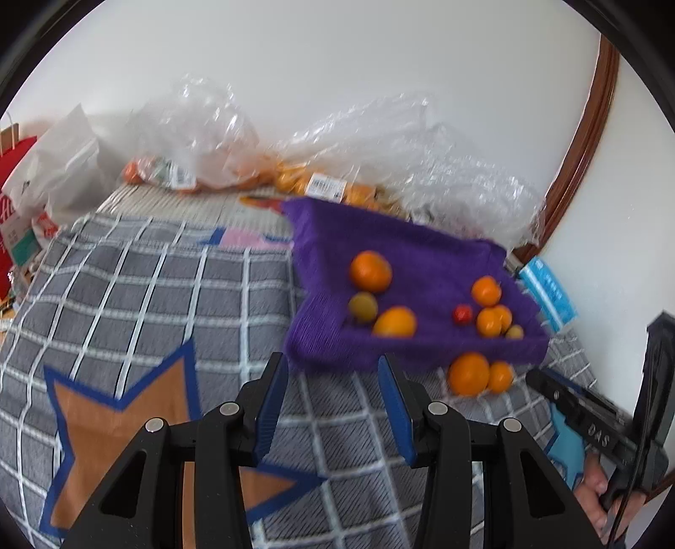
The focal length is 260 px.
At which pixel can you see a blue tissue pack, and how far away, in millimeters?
(548, 291), 372 millimeters

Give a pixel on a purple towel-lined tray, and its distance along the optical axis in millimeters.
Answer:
[421, 262], 340 millimeters

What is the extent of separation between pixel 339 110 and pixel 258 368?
41.8cm

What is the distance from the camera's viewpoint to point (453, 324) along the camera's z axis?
26.7 centimetres

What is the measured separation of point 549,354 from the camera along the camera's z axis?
287mm

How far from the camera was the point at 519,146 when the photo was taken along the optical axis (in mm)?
426

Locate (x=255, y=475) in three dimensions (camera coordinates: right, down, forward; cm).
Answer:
(-4.4, 10.1, 11.4)

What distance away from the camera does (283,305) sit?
0.676 ft

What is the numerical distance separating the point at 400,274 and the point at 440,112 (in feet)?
1.161

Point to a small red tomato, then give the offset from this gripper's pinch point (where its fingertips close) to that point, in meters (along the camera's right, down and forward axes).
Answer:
(463, 313), offset (0.142, -0.013, 0.129)

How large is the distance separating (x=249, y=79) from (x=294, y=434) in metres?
0.476

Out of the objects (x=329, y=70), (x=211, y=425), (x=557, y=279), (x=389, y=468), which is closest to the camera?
(x=211, y=425)

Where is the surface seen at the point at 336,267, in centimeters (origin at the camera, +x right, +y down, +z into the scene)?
(0.2, -2.6, 26.1)

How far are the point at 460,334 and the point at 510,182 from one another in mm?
241

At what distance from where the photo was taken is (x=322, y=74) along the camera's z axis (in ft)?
1.026

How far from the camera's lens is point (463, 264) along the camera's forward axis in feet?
1.255

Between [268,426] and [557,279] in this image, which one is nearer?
[268,426]

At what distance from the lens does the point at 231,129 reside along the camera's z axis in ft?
0.665

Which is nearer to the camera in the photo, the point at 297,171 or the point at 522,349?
the point at 522,349

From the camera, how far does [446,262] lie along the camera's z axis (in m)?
0.365
